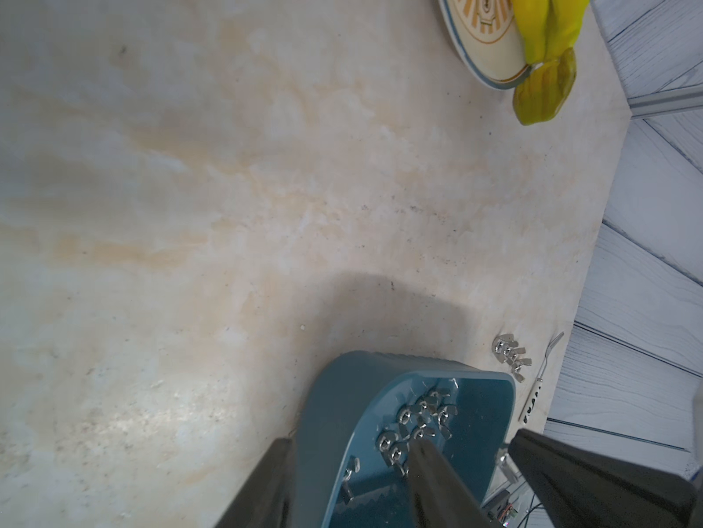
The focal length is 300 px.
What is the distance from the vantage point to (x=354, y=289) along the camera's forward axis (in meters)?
0.229

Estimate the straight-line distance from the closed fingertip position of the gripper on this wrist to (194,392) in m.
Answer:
0.114

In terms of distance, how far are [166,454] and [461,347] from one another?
0.994 feet

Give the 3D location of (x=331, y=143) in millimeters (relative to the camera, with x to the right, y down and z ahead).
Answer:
(-13, -73, 195)

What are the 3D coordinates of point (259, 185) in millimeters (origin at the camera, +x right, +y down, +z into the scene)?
(-53, -42, 169)

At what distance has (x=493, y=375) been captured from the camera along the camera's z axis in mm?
266

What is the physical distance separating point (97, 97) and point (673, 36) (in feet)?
2.383

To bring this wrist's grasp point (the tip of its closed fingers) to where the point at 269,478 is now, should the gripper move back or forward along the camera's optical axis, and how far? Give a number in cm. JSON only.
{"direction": "back", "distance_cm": 2.4}

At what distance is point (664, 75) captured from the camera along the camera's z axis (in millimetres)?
549

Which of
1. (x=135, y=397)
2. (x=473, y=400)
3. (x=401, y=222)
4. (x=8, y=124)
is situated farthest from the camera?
(x=473, y=400)

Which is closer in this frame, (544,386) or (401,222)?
(401,222)

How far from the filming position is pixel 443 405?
1.114 ft

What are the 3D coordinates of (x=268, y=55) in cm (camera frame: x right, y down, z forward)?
(-4.5, -10.5, 16.1)

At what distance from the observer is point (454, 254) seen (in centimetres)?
30.8

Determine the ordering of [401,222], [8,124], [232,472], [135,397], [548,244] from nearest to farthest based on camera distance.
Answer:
[8,124]
[135,397]
[232,472]
[401,222]
[548,244]

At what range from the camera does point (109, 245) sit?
130 mm

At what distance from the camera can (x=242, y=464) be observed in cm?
19.2

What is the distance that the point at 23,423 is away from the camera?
0.121 metres

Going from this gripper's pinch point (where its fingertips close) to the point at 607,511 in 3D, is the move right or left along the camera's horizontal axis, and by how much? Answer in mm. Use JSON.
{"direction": "right", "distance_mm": 129}

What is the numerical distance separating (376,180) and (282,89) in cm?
8.7

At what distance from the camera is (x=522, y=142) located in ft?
1.164

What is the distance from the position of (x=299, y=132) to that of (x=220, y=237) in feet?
0.247

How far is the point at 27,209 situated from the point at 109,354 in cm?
6.7

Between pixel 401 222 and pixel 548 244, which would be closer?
pixel 401 222

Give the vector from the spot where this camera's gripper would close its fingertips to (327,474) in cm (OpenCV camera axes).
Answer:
(-1.1, 6.1, 7.4)

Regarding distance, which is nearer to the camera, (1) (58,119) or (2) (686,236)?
(1) (58,119)

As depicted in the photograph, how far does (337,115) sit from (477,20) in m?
0.158
